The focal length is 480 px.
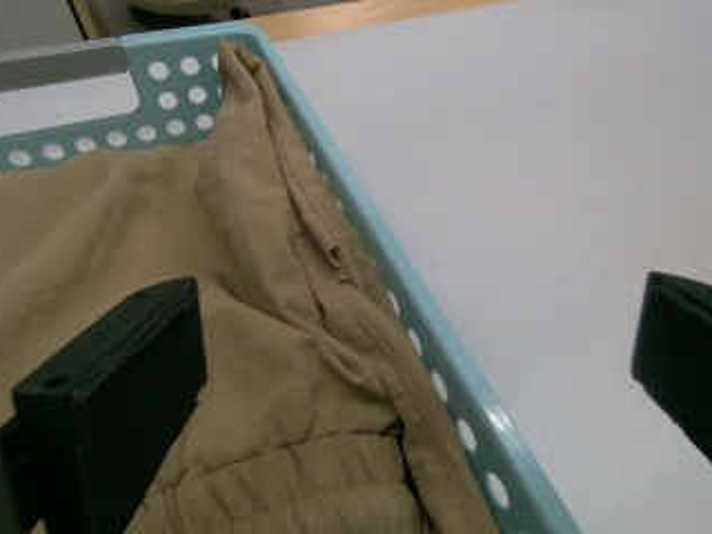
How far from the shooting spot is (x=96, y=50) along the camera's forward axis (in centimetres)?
22.3

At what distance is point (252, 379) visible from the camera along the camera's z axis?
13.4 cm

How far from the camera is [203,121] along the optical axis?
0.262 meters

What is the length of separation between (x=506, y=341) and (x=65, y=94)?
1.102 feet

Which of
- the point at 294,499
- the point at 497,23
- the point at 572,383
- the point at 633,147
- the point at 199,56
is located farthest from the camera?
the point at 497,23

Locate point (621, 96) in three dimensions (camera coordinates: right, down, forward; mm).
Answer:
(203, -130, 361)

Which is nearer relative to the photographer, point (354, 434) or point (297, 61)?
point (354, 434)

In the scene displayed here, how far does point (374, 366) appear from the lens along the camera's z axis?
142 mm

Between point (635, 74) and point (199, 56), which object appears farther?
point (635, 74)

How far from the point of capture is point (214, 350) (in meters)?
0.140

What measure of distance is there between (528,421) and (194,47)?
9.12 inches

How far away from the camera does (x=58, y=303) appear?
0.574 feet

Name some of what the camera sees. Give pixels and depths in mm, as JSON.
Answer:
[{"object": "tan garment", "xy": [119, 256], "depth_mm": 201}]

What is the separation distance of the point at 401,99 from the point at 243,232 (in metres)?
0.231

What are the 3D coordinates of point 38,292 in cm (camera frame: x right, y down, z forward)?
(-11.1, 0.9, 17.1)

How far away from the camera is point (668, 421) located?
0.201 meters

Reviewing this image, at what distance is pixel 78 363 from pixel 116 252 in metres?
0.152

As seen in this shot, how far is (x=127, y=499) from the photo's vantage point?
67 millimetres
